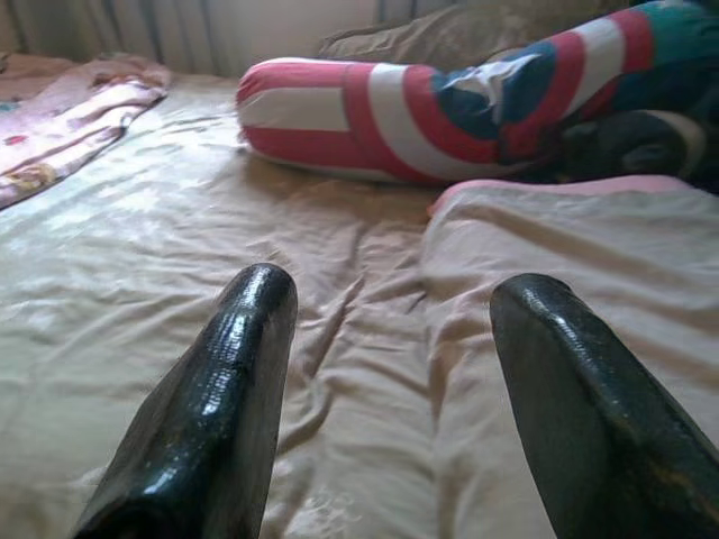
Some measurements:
Answer this for the image: the spot at pixel 320,410 closer to the camera than the spot at pixel 590,148?
=> yes
What's the camera depth reading for the spot at pixel 238,197? Answer in a sentence.
=> Measured from the camera, the spot at pixel 238,197 is 80.5 cm away.
Am I right that the spot at pixel 92,135 is closer to the camera than the spot at pixel 552,298, or not?
=> no
Between the spot at pixel 590,148 and the spot at pixel 92,135, what's the distance? Answer in a sentence.
=> The distance from the spot at pixel 590,148 to the spot at pixel 92,135 is 95.6 cm.
The spot at pixel 482,53 or the spot at pixel 373,193: which one is farther away from the camera? Answer in a sentence.
=> Comparing how far the spot at pixel 482,53 and the spot at pixel 373,193 are from the camera, the farther is the spot at pixel 482,53.
